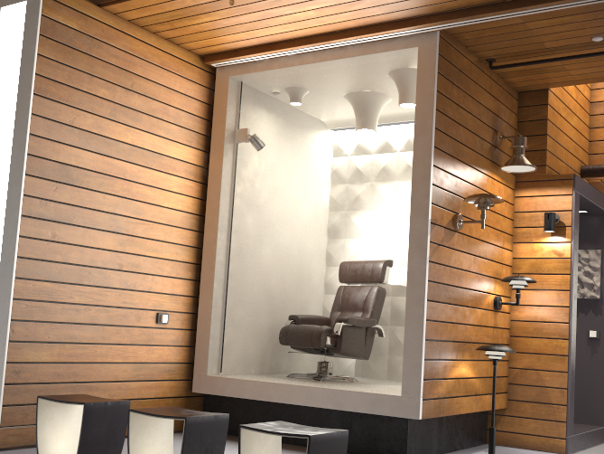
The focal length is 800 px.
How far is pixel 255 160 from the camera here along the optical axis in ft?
22.8

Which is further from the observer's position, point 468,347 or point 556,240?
point 556,240

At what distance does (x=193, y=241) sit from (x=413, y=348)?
212 centimetres

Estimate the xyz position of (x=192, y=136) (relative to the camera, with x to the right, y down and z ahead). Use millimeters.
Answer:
(-889, -738, 6551)

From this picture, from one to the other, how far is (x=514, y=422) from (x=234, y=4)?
404 centimetres

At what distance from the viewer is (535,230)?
680 cm

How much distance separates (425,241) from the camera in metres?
5.46

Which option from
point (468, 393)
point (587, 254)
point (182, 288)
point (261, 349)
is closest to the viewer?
point (468, 393)

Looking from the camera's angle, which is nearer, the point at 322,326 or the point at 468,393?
the point at 468,393

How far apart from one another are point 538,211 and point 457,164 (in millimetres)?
1313

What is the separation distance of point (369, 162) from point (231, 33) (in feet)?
7.25

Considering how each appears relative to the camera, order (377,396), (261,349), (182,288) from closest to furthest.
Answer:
(377,396) < (182,288) < (261,349)

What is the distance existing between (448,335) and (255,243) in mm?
1993

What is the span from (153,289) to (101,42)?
6.07 feet

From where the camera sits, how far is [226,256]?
659 cm

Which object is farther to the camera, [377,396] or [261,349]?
[261,349]

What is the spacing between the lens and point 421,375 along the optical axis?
5333 mm

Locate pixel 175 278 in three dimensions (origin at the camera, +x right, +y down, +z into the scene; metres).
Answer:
(-1.01, 0.41, 6.37)

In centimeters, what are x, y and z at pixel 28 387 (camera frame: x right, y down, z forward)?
(-177, 104, 517)

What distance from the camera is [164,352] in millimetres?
6221

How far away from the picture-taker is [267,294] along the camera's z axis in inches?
278

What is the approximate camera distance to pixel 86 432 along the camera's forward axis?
4.47m

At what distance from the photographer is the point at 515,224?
6.91 meters
